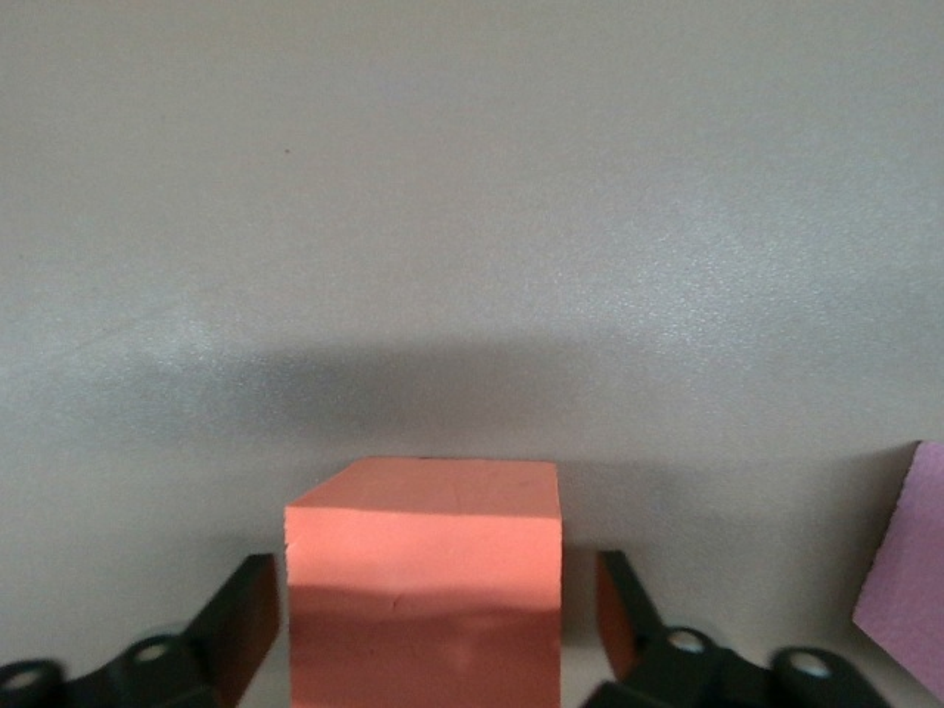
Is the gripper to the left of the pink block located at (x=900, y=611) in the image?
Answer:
Yes.
